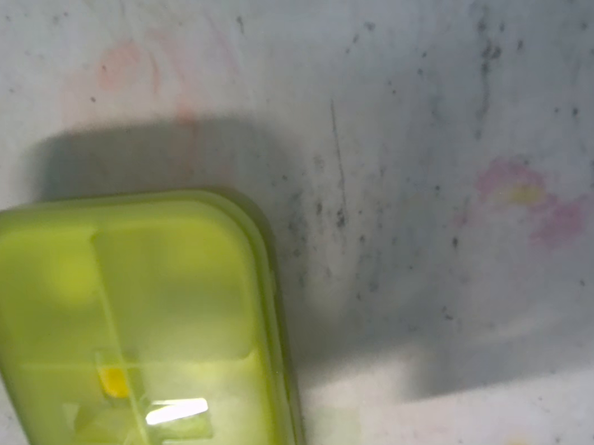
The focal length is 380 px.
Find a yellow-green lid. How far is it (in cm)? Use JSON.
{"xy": [121, 291], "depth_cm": 8.7}
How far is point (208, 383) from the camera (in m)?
0.092
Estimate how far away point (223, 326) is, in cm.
8.8
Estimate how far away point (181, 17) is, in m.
0.086
